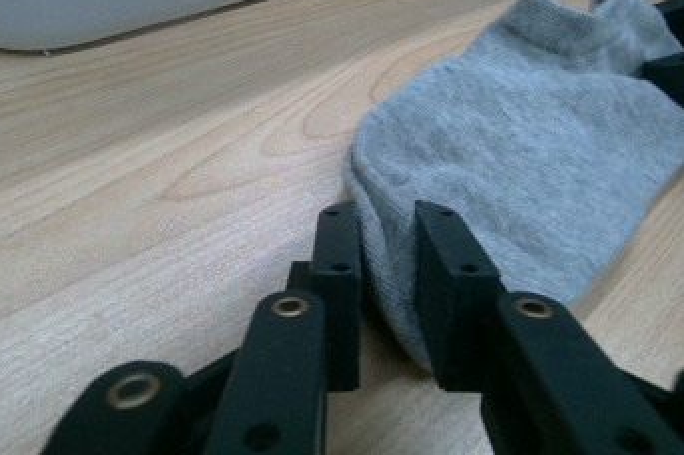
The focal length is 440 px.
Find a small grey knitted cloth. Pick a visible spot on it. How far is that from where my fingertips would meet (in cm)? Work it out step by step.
Where the fingertips would meet: pixel (380, 243), depth ≈ 11.4 cm
Small grey knitted cloth: pixel (528, 137), depth ≈ 12.9 cm
Ahead = object depth − fingertip depth = 12.9 − 11.4 = 1.5 cm
Right of the fingertips ≈ 4.6 cm
Down from the fingertips ≈ -3.1 cm
Distance = √(ahead² + right² + down²) = √(1.5² + 4.6² + (-3.1)²) = 5.7 cm
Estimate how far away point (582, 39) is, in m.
0.146
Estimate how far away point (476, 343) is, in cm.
7.4
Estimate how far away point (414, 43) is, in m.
0.173
